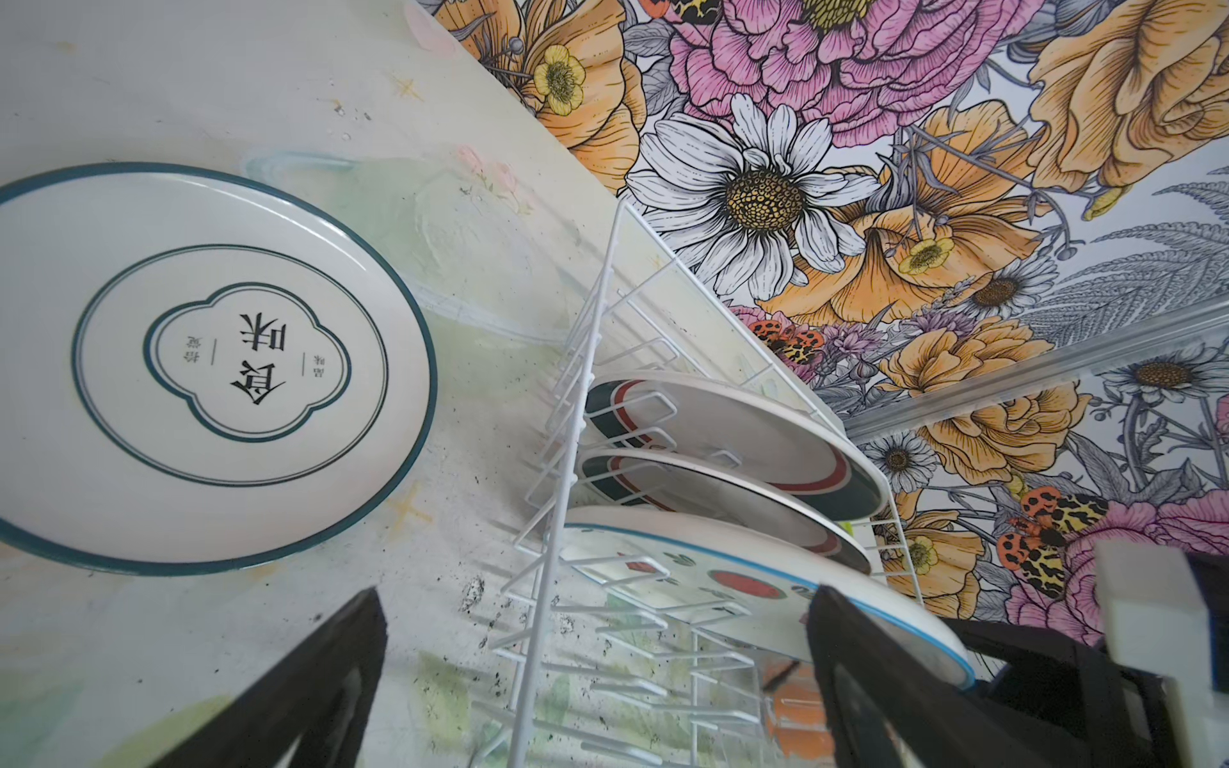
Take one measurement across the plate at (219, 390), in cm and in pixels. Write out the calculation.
Actual size ≈ 17.2 cm
Edges: (217, 173), (217, 569)
Size in the image = 569 − 173 = 396 px
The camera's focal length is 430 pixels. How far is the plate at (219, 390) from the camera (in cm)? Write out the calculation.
Depth = focal length × actual size / size in the image = 430 × 17.2 / 396 = 18.7 cm
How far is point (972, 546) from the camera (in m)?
0.714
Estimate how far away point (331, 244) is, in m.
0.249
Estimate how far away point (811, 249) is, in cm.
61.7
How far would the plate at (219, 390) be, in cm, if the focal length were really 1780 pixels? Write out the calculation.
Depth = focal length × actual size / size in the image = 1780 × 17.2 / 396 = 77.3 cm
